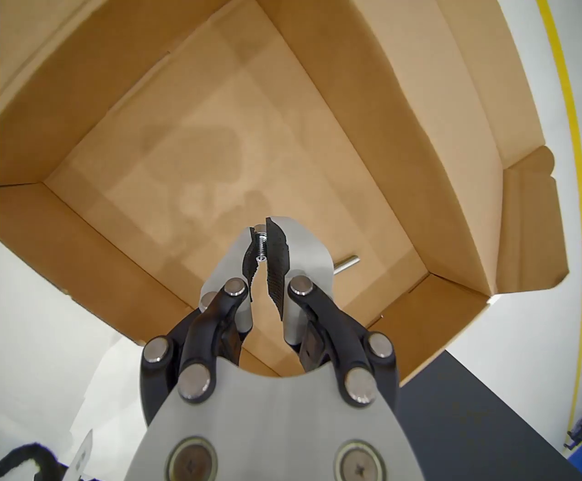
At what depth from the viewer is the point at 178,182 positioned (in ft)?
0.54

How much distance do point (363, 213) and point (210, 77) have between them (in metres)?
0.17

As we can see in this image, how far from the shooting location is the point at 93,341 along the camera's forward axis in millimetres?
184

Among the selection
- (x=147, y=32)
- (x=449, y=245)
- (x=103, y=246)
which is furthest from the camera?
(x=449, y=245)

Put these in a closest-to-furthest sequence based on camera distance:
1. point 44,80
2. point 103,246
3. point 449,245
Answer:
point 44,80 < point 103,246 < point 449,245

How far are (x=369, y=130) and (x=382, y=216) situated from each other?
8.6cm

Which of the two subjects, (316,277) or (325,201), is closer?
(316,277)

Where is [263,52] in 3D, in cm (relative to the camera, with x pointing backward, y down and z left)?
(-15.3, -13.9, 2.1)

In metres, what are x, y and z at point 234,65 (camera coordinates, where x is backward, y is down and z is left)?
(-0.151, -0.128, 0.042)

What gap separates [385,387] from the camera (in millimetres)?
63

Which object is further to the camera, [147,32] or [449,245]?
[449,245]

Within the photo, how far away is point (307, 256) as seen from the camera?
0.328ft

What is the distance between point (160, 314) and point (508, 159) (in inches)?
17.25

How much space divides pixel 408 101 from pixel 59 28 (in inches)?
6.91

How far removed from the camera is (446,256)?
205 mm

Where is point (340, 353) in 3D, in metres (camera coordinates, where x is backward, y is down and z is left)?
(-0.066, 0.034, -0.014)

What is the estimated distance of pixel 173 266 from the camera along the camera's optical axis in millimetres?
181

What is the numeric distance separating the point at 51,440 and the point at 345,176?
424 mm

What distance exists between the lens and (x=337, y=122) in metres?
0.18

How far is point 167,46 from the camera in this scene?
132 millimetres

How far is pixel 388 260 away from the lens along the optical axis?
0.768 feet

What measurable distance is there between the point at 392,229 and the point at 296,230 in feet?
0.50

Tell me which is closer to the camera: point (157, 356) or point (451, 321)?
point (157, 356)
